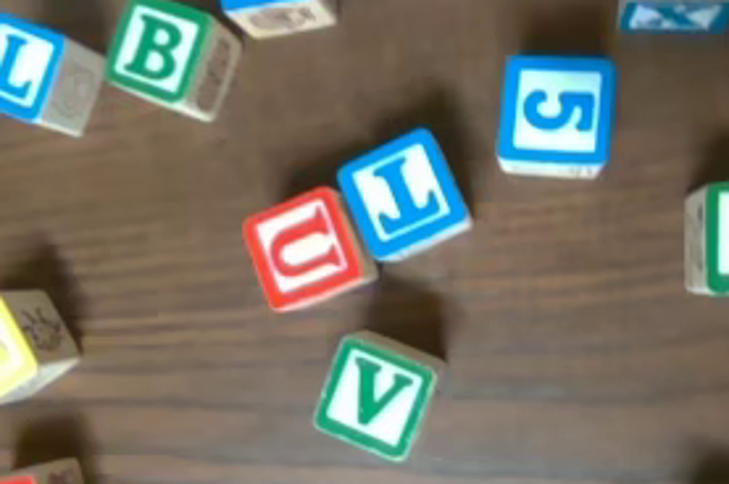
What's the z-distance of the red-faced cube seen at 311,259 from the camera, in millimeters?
257

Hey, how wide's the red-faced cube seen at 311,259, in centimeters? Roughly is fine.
3

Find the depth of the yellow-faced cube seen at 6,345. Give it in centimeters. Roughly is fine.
28

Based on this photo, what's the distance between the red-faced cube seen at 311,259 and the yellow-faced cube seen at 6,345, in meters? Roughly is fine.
0.11

